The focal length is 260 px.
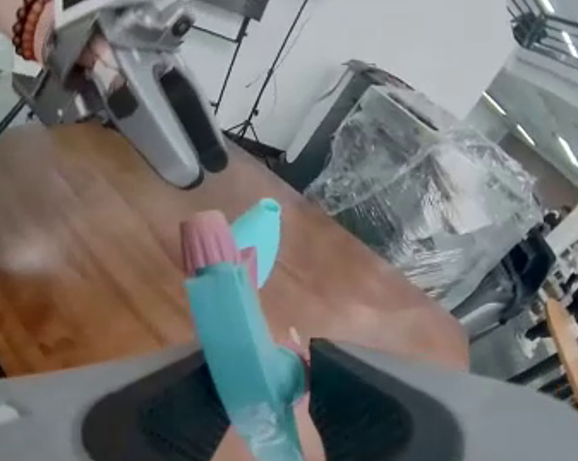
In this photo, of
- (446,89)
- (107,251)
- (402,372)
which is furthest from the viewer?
(446,89)

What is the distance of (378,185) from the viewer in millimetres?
566

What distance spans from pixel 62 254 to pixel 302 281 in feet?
1.138

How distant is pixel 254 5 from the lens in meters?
1.055

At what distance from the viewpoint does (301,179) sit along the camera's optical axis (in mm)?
1553

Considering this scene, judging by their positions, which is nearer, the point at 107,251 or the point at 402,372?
the point at 402,372

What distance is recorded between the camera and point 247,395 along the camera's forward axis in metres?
0.074

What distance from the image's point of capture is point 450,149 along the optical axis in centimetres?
50.9

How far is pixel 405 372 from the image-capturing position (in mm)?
73

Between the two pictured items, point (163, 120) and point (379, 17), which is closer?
point (163, 120)

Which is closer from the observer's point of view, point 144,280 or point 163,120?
point 163,120

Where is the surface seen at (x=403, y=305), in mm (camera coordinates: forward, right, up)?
(494, 229, -153)

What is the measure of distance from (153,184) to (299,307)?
318mm

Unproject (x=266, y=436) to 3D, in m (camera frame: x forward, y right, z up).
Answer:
(0.081, -0.007, -0.074)

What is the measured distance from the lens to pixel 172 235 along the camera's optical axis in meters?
0.364

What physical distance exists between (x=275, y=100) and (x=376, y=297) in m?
1.502

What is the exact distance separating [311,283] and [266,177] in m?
0.275

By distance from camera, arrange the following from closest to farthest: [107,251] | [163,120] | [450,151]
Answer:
[163,120] < [107,251] < [450,151]

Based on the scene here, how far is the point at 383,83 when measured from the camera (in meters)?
1.081

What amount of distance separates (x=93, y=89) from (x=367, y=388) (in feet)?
0.724

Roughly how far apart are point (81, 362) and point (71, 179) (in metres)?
0.290

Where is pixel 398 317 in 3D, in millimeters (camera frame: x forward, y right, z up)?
(462, 205, -165)

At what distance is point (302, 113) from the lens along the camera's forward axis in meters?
1.699
